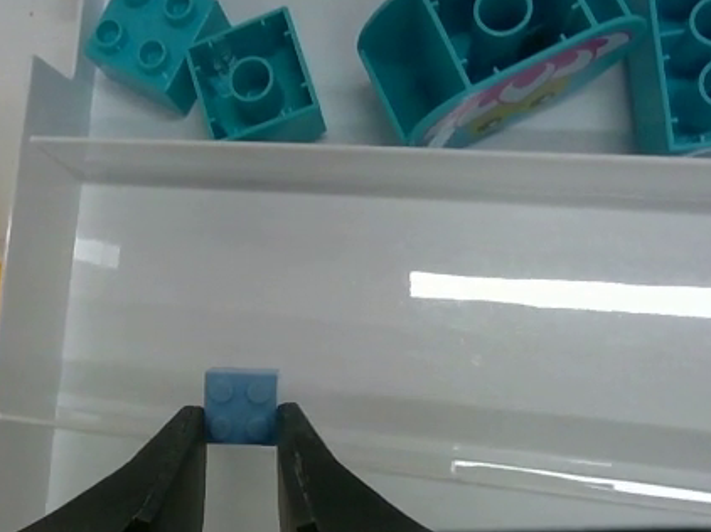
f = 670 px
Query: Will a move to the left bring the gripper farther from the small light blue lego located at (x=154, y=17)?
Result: No
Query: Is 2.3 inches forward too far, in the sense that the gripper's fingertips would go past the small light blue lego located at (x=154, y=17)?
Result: No
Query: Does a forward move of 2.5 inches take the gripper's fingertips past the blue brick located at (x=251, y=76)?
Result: No
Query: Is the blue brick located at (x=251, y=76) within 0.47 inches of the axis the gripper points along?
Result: No
